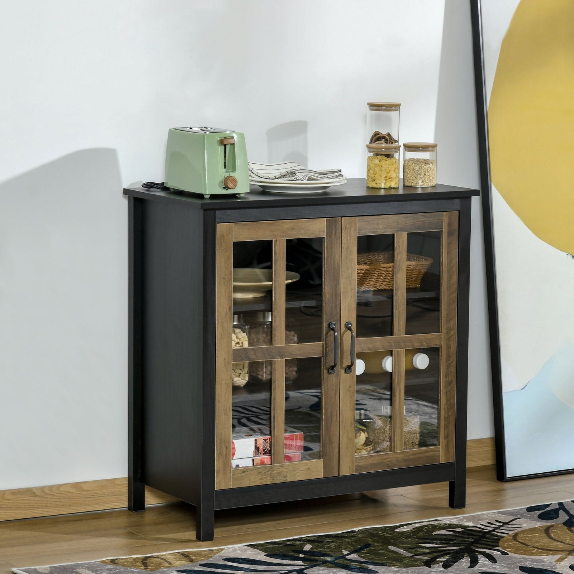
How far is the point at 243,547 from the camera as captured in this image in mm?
5242

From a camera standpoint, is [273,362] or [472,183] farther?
[472,183]

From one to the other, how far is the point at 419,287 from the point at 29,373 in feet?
4.35

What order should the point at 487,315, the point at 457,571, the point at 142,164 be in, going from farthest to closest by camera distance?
the point at 487,315 > the point at 142,164 > the point at 457,571

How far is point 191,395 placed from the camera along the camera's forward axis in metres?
5.32

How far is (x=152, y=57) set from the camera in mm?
5734

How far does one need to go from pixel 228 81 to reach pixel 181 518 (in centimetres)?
151

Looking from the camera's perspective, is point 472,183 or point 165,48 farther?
point 472,183

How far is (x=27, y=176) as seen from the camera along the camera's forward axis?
5.53 metres

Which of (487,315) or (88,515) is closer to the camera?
(88,515)

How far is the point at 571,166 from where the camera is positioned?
670 centimetres

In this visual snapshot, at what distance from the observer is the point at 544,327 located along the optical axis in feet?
22.3

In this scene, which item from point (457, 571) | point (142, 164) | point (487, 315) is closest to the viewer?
point (457, 571)

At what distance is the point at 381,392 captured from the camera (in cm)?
574

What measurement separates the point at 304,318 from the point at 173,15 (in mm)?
1134

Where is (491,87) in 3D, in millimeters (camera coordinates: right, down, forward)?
(782, -765, 6576)

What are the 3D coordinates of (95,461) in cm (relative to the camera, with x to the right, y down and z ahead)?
(-66, 60, 588)

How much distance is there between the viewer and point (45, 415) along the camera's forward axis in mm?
5723

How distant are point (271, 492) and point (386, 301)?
0.74 metres

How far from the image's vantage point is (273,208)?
526cm

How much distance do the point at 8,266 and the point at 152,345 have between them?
553mm

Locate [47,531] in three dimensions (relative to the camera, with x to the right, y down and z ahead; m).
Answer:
(-0.77, 0.79, 5.53)

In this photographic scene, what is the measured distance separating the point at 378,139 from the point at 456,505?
130 centimetres
